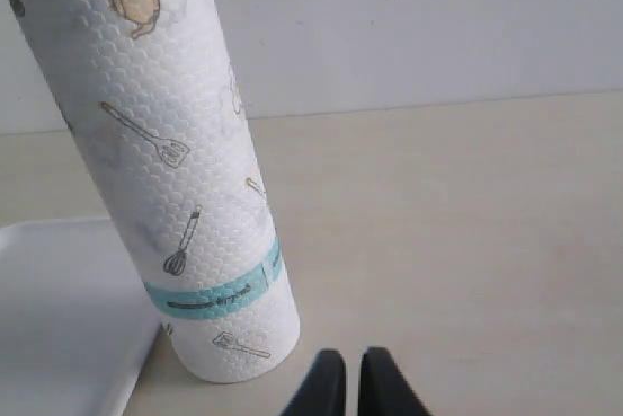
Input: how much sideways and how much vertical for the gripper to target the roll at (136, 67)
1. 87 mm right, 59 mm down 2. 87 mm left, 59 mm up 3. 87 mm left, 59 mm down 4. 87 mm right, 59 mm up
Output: 2
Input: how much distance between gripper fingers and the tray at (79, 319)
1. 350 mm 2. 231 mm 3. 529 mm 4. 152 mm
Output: 1
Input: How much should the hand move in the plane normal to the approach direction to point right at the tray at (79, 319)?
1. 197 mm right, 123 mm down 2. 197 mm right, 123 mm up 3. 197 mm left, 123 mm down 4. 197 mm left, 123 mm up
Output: 3
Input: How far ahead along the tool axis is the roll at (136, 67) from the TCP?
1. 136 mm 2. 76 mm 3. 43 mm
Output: 1
